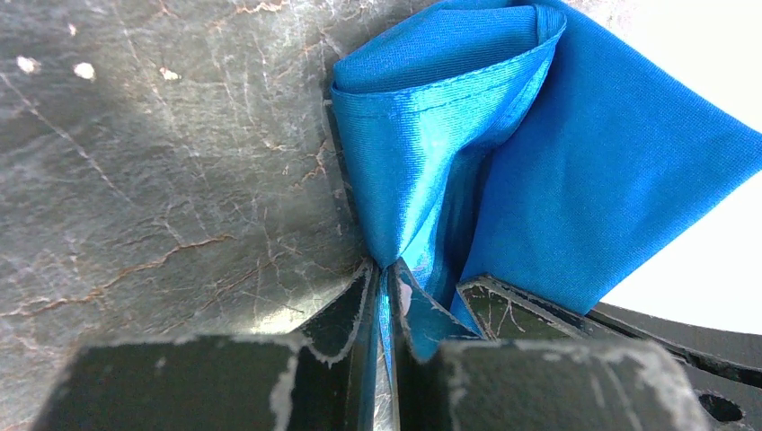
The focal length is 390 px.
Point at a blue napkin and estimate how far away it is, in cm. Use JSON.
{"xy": [541, 157], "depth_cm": 13.3}
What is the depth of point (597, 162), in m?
0.121
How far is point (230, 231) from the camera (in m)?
0.100
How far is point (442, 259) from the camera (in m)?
0.155
